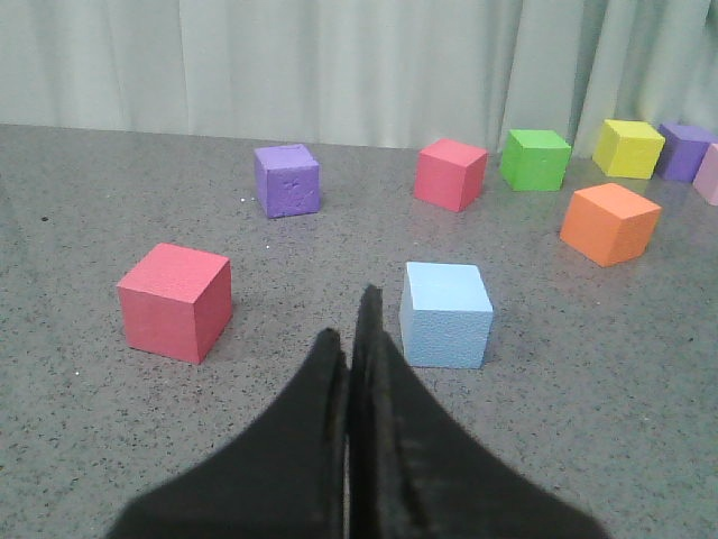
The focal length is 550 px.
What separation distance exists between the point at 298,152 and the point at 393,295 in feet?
0.692

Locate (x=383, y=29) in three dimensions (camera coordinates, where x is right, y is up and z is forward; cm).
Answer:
(3.0, 27.8, 71.7)

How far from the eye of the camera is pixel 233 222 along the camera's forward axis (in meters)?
0.597

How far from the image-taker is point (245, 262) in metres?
0.536

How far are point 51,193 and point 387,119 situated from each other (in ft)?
1.424

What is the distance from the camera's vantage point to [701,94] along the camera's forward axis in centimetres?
77.3

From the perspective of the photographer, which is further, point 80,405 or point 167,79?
point 167,79

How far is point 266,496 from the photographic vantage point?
2.31 inches

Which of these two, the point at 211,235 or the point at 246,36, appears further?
the point at 246,36

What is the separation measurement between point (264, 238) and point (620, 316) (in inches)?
13.80

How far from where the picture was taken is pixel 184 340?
40.9 centimetres

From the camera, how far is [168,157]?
0.721 metres

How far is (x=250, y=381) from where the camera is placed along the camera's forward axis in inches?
16.12

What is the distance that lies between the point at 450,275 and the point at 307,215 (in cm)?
23.2

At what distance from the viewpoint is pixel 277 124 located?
0.784 m

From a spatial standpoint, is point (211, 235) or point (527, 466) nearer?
point (527, 466)

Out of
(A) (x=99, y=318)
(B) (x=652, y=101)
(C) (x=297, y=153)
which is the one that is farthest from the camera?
(B) (x=652, y=101)

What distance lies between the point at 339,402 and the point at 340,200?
1.838 ft

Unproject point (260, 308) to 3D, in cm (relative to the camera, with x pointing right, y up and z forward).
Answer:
(-8.6, -5.5, 47.9)

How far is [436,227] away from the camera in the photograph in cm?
61.5

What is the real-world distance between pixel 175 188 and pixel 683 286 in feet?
1.834

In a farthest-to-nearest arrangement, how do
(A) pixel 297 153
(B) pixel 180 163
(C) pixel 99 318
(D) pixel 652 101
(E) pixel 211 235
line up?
(D) pixel 652 101 → (B) pixel 180 163 → (A) pixel 297 153 → (E) pixel 211 235 → (C) pixel 99 318

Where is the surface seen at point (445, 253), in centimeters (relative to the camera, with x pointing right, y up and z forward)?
(9.0, -0.9, 57.2)
